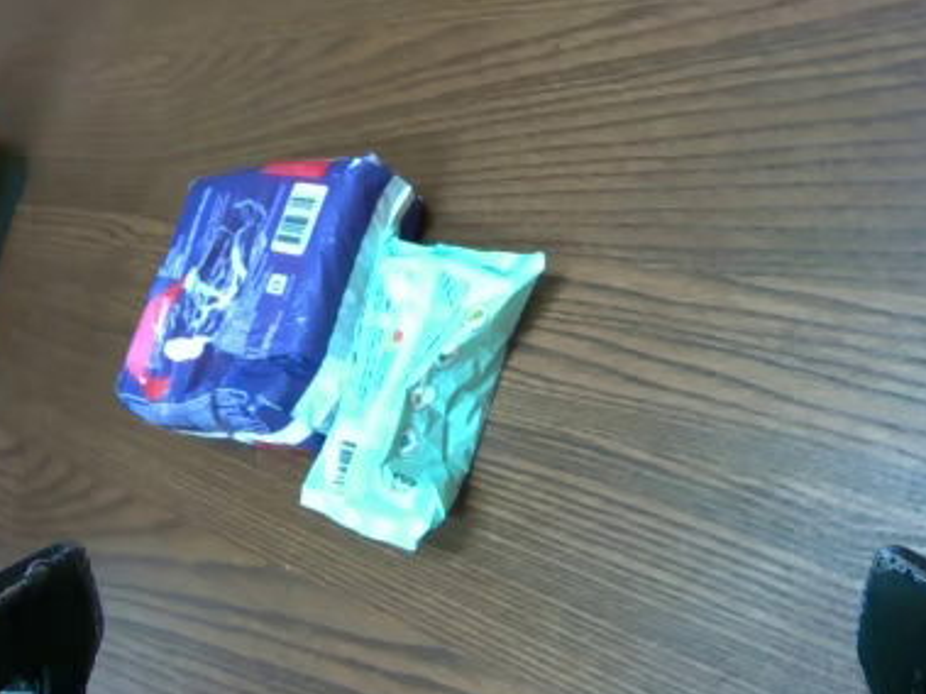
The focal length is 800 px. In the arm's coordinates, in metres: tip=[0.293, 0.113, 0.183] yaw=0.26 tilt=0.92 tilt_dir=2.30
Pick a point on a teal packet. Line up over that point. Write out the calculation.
Teal packet: pixel (450, 292)
Where the gripper would land: (786, 593)
Gap right in the image ≈ -0.109 m
Gap up in the image ≈ 0.114 m
Image right, in the arm's axes = (cos(yaw), sin(yaw)) = (cos(0.26), sin(0.26)) = (0.966, 0.257)
Image up, in the arm's axes = (-sin(yaw), cos(yaw)) = (-0.257, 0.966)
Move = gap right × image right + gap up × image up = -0.109 × (0.966, 0.257) + 0.114 × (-0.257, 0.966) = (-0.135, 0.082) m
Target = tip + move = (0.293, 0.113) + (-0.135, 0.082) = (0.158, 0.195) m
Length of the move = √((-0.135)² + 0.082²) = 0.158 m
Lined up before moving (within 0.02 m)? 0.158 ≥ 0.02, so no
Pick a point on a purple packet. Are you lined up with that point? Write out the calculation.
Purple packet: pixel (240, 348)
Where the gripper would land: (786, 593)
Gap right in the image ≈ -0.199 m
Gap up in the image ≈ 0.096 m
Image right, in the arm's axes = (cos(yaw), sin(yaw)) = (cos(0.26), sin(0.26)) = (0.966, 0.257)
Image up, in the arm's axes = (-sin(yaw), cos(yaw)) = (-0.257, 0.966)
Move = gap right × image right + gap up × image up = -0.199 × (0.966, 0.257) + 0.096 × (-0.257, 0.966) = (-0.217, 0.042) m
Target = tip + move = (0.293, 0.113) + (-0.217, 0.042) = (0.076, 0.155) m
Length of the move = √((-0.217)² + 0.042²) = 0.221 m
Lined up (within 0.02 m)? 0.221 ≥ 0.02, so no
